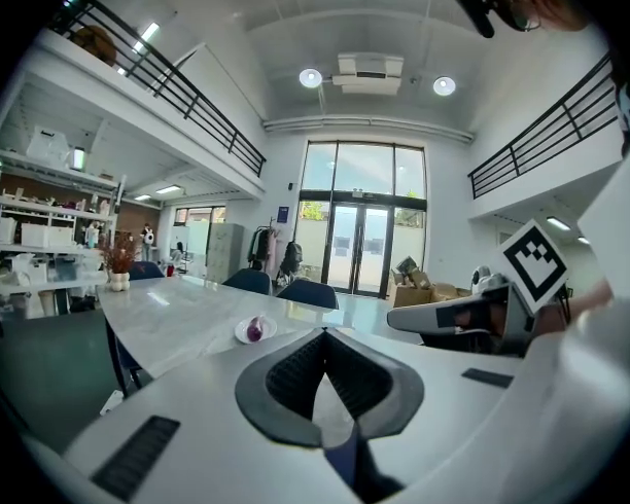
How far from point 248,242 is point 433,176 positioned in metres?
5.53

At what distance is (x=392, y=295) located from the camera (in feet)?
10.61

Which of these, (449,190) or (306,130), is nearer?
(449,190)

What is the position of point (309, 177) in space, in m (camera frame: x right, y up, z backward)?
(-0.176, 2.193, -4.325)

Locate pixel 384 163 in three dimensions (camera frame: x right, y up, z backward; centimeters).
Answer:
(198.4, 258.2, -390.8)

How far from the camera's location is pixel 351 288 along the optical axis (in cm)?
395.2

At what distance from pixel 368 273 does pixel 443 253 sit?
79.61 inches

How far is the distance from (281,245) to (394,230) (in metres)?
3.03

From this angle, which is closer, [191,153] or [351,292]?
[191,153]

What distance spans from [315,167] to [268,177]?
1448 mm

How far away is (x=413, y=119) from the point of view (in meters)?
3.06

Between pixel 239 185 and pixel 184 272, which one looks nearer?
pixel 239 185

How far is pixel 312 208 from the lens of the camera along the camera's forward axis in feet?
14.02

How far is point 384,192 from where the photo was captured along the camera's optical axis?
3.87 metres

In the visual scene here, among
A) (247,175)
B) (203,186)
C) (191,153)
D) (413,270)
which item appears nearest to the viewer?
(191,153)

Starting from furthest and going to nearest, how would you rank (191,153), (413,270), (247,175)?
(247,175) > (413,270) > (191,153)

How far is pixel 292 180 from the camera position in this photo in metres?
4.18

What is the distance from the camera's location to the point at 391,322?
0.511 feet

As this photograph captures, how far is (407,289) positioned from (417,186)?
9.530ft

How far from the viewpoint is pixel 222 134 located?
273.1 cm

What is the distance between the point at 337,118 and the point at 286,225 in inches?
131.78

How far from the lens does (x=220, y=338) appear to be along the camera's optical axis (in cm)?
38.0

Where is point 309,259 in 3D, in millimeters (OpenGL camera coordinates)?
(-154, -210, -4208)
